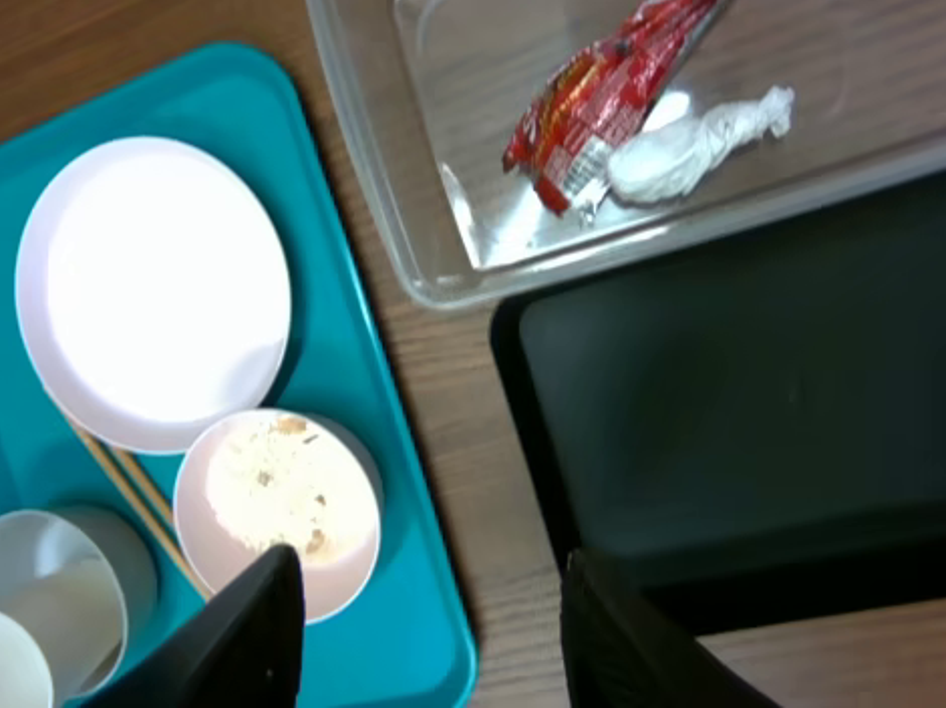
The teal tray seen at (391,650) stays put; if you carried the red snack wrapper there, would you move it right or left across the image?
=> Left
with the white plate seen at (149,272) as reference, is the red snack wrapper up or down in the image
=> Up
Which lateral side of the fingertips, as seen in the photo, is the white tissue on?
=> Right
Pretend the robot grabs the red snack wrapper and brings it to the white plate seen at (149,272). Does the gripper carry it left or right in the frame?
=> Left
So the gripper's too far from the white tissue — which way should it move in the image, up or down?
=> Up
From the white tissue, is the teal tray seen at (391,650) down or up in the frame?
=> Down
